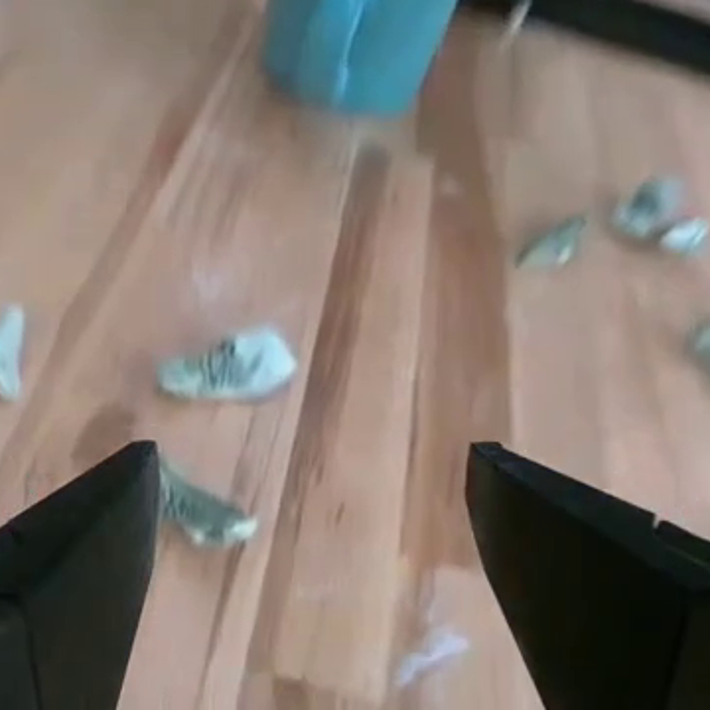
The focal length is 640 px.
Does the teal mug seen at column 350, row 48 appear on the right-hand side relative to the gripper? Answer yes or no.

Yes.

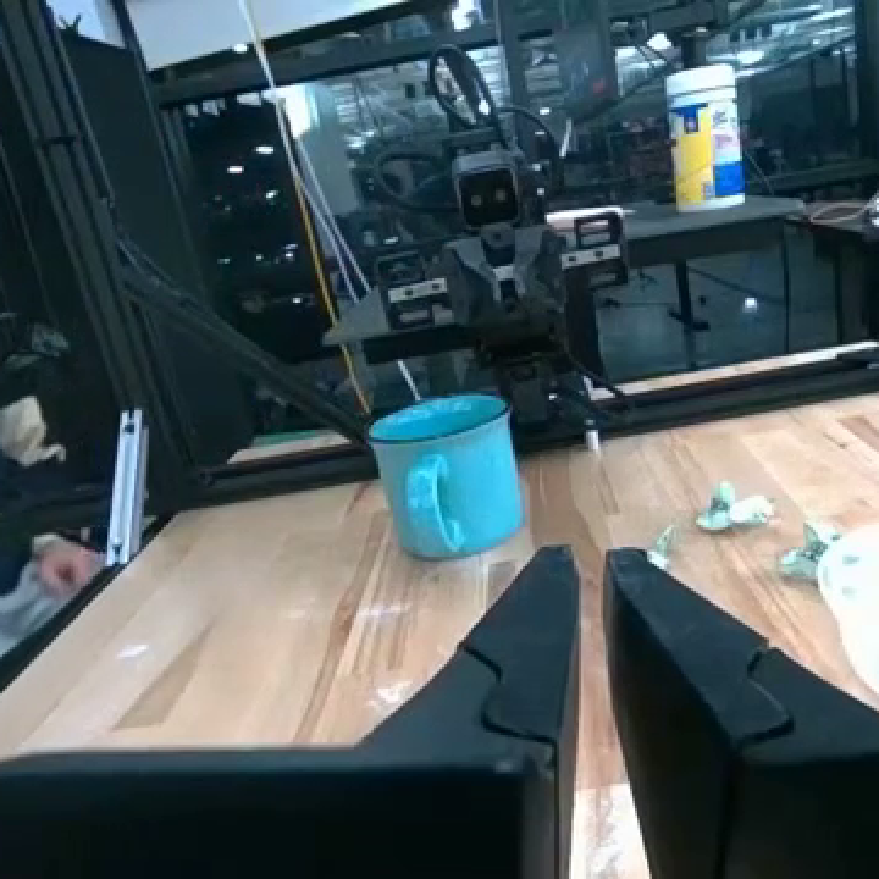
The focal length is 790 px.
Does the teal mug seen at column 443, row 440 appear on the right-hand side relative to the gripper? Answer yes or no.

No.

